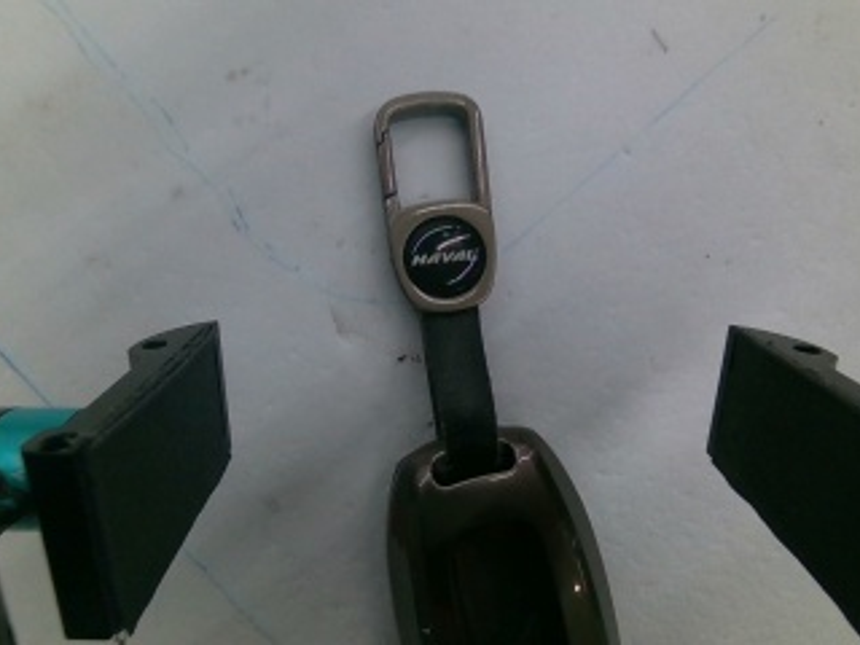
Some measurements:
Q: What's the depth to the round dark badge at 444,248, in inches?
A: About 4.4 inches.
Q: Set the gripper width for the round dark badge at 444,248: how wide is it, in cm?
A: 1.6 centimeters, roughly.
